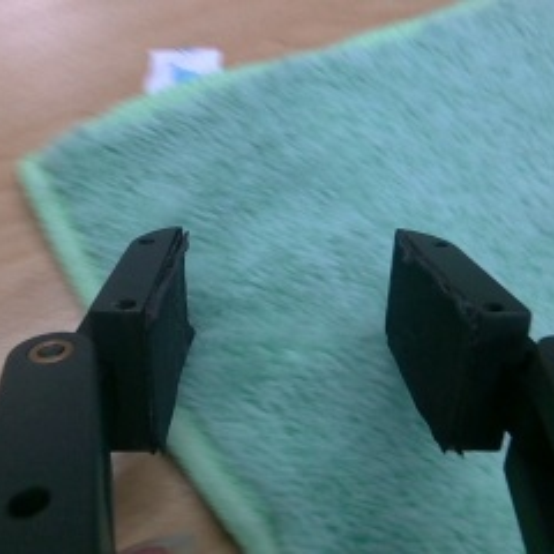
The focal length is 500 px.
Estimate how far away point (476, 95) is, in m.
0.157
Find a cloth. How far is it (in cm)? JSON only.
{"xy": [460, 148], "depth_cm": 14.6}
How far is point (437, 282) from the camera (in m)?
0.081
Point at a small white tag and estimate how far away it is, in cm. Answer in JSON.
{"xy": [183, 68], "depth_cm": 14.6}
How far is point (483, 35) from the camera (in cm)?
17.1
